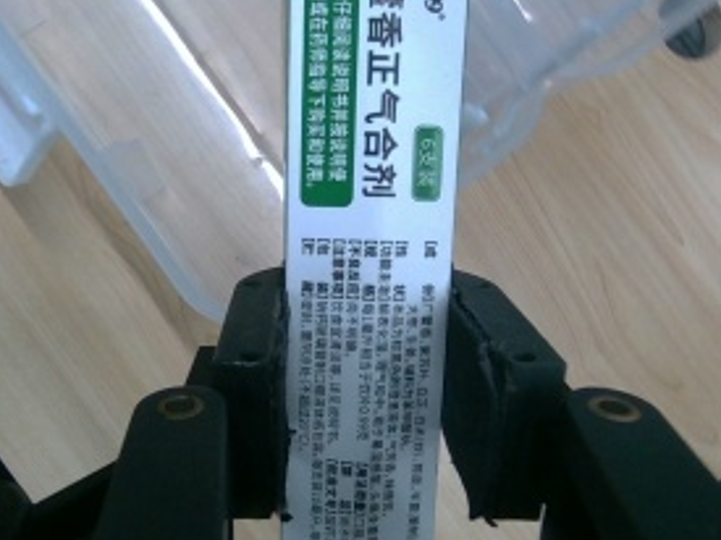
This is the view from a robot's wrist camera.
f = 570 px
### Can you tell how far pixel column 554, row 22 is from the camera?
Roughly 38.3 cm.

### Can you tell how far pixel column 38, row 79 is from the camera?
Roughly 22.7 cm.

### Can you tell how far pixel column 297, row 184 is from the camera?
Roughly 9.2 cm.

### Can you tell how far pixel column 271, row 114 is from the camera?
Roughly 34.1 cm.

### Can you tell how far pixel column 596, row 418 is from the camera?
Roughly 7.1 cm.

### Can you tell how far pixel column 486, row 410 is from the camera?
Roughly 7.9 cm.

